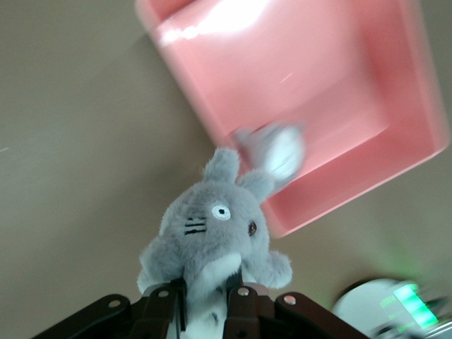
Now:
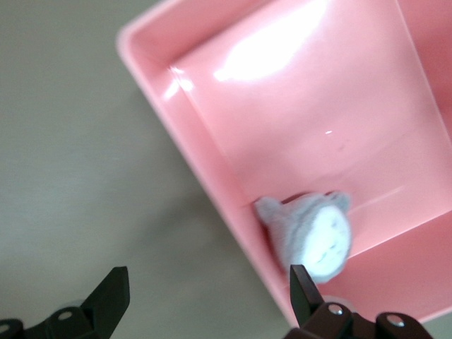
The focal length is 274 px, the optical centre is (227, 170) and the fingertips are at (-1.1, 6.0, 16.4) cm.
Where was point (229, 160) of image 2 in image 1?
[215, 98]
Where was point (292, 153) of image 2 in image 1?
[259, 93]
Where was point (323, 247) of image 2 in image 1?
[283, 155]
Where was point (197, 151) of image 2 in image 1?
[194, 87]
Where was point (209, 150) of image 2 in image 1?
[202, 86]
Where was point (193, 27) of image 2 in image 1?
out of view
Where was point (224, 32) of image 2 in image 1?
out of view
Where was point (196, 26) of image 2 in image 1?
out of view
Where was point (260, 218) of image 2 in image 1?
[240, 141]
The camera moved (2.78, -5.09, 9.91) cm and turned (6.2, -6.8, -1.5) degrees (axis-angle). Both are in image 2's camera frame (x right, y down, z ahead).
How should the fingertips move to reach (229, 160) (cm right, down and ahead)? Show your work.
Match in image 1: (215, 98)
Lens distortion: small
Without the rotation = (215, 98) rotated by (-6.2, 6.8, 1.5) degrees = (249, 129)
Parallax in y = 129 - 160 = -31 px
Pixels from centre = 129 - 170 = -41 px
Depth = (focal length * move down - pixels from centre * move ahead) / parallax = (274 * (-5.09) - (-41) * 9.91) / (-31) = (-1394.66 - (-406.31)) / (-31) = -988.35 / (-31) = 31.9 cm
Right of the camera = (x - centre x) * depth / focal length = (229 - 227) * 31.9 / 274 = 0.2 cm
Down from the camera = (y - centre y) * depth / focal length = (160 - 170) * 31.9 / 274 = -1.2 cm
Offset = (right, down, depth) - fingertips = (0.2, -1.2, 31.9) - (-1.1, 6.0, 16.4) = (1.3, -7.2, 15.5) cm
Would the fingertips close on that exact spot? no
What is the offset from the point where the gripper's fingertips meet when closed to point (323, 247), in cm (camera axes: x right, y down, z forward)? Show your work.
Match in image 1: (283, 155)
Lens distortion: small
Without the rotation = (283, 155) rotated by (-6.2, 6.8, 1.5) degrees = (318, 187)
Parallax in y = 187 - 247 = -60 px
Pixels from centre = 187 - 170 = 17 px
Depth = (focal length * move down - pixels from centre * move ahead) / parallax = (274 * (-5.09) - 17 * 9.91) / (-60) = (-1394.66 - 168.47) / (-60) = -1563.13 / (-60) = 26.1 cm
Right of the camera = (x - centre x) * depth / focal length = (323 - 227) * 26.1 / 274 = 9.1 cm
Down from the camera = (y - centre y) * depth / focal length = (247 - 170) * 26.1 / 274 = 7.3 cm
Offset = (right, down, depth) - fingertips = (9.1, 7.3, 26.1) - (-1.1, 6.0, 16.4) = (10.2, 1.3, 9.7) cm
Would the fingertips close on that exact spot? no
